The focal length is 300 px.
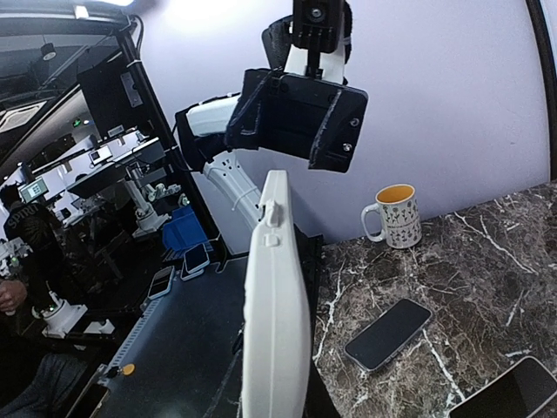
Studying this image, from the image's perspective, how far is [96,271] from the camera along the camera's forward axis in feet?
9.996

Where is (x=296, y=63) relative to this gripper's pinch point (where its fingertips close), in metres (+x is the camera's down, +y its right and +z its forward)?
(-0.175, 0.021, 0.137)

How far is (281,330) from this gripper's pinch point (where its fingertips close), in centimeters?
5.5

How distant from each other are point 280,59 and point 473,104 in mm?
548

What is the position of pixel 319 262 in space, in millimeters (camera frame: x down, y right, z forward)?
(123, 116, 686)

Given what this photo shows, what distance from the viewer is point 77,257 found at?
9.354ft

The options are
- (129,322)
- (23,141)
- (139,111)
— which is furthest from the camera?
(23,141)

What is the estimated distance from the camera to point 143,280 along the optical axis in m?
2.868

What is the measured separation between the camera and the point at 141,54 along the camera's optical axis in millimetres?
652

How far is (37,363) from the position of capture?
24.93 inches

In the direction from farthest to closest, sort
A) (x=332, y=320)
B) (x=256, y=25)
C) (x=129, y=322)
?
1. (x=129, y=322)
2. (x=256, y=25)
3. (x=332, y=320)

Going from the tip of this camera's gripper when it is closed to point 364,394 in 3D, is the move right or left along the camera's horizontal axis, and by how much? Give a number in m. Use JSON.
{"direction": "right", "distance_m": 0.131}

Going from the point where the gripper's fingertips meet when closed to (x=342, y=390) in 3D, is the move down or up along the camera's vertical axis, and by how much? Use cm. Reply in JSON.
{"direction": "down", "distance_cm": 21.0}

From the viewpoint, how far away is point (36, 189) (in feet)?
8.340

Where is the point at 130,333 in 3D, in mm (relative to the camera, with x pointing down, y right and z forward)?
(325, -366, 678)

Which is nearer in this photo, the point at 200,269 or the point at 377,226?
the point at 377,226

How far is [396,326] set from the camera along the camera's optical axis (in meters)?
0.426

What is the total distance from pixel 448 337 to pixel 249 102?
1.401ft

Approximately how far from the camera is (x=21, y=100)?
3230 millimetres

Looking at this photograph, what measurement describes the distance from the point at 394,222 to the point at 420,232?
0.257ft

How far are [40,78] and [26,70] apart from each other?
1.287ft

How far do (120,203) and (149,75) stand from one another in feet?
10.367

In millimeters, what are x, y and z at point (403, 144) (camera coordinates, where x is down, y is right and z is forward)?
(-153, 313, 645)

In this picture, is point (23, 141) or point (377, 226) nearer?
point (377, 226)

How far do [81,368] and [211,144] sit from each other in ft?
2.179

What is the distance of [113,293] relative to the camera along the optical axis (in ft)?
9.230
